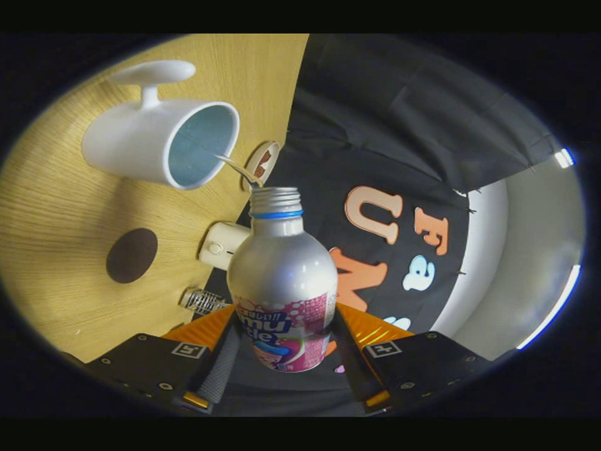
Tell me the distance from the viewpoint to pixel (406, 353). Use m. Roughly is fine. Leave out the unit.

0.06

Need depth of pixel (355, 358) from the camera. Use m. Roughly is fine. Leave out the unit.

0.08

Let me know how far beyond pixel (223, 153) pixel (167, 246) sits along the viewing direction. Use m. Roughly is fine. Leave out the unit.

0.14

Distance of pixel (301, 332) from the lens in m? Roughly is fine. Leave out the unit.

0.10

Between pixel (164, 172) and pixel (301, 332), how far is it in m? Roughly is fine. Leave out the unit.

0.12

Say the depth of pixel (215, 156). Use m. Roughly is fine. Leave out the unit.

0.13

